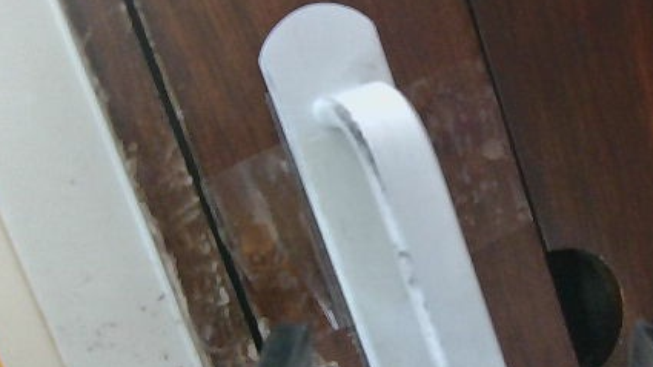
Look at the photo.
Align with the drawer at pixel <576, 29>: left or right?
right
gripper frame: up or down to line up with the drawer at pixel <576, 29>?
up
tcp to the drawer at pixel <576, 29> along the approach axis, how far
5.5 centimeters
